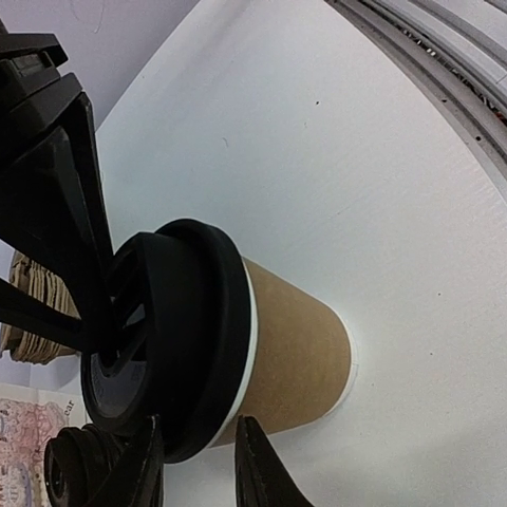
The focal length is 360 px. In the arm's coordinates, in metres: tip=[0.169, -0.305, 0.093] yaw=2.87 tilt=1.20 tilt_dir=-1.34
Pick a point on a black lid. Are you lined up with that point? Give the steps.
Black lid: pixel (182, 329)
Where the gripper would land if lowered straight down: (201, 433)
Error right in the image ≈ 0.009 m, ignoring height (the point only appears left of the landing spot because of the viewpoint)
Error up in the image ≈ 0.027 m
Image right, in the arm's axes = (cos(yaw), sin(yaw)) = (cos(2.87), sin(2.87)) = (-0.963, 0.268)
Image up, in the arm's axes = (-sin(yaw), cos(yaw)) = (-0.268, -0.963)
Move = error right × image right + error up × image up = 0.009 × (-0.963, 0.268) + 0.027 × (-0.268, -0.963) = (-0.016, -0.024) m
Target = tip + move = (0.169, -0.305) + (-0.016, -0.024) = (0.153, -0.329) m
Distance to move = √((-0.016)² + (-0.024)²) = 0.029 m
Lined up (within 0.02 m)? 0.029 ≥ 0.02, so no
